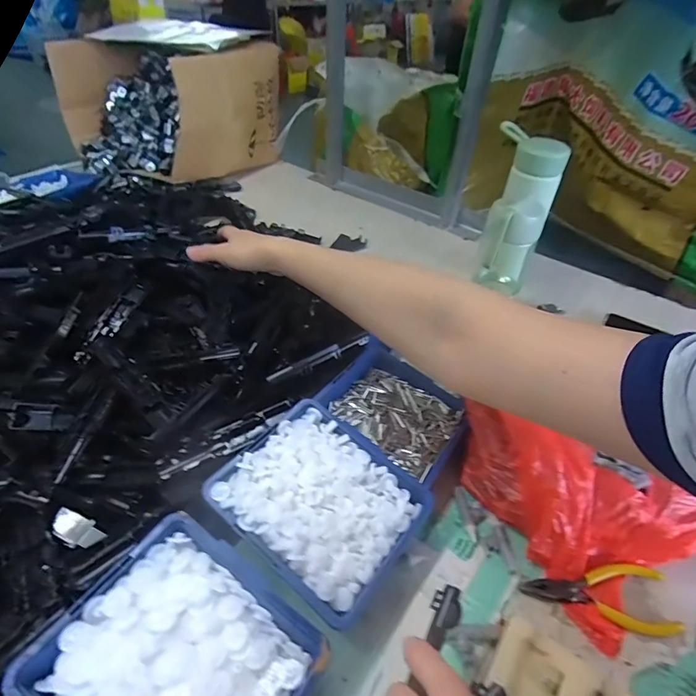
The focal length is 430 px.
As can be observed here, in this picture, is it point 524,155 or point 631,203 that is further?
point 631,203

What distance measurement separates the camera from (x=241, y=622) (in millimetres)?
272

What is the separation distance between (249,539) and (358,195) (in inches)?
29.37

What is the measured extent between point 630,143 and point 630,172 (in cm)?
4.4

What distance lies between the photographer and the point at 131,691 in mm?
235

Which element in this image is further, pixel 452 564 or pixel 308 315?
pixel 308 315

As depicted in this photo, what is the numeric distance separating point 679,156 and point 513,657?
26.78 inches

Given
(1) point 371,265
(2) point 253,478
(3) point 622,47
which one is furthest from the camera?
(3) point 622,47

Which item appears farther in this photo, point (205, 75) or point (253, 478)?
point (205, 75)

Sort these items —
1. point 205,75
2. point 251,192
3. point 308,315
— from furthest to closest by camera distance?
point 251,192
point 205,75
point 308,315

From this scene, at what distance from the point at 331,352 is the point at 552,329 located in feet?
0.755

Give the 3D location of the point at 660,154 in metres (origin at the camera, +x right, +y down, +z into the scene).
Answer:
(0.454, -0.280, 0.628)

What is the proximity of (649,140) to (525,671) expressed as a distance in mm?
694

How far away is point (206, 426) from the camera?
1.201 feet

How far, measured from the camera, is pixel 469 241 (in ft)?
2.482

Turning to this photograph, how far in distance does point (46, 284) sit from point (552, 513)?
21.72 inches

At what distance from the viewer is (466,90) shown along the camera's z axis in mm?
661

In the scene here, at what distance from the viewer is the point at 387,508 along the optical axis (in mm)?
340

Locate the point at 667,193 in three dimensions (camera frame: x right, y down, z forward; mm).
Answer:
(490, -237, 663)

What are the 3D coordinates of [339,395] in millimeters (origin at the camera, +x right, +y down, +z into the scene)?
(-9, 47, 420)

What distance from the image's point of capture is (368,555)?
313 millimetres

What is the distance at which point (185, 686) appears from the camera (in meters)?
0.245

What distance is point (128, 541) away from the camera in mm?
308
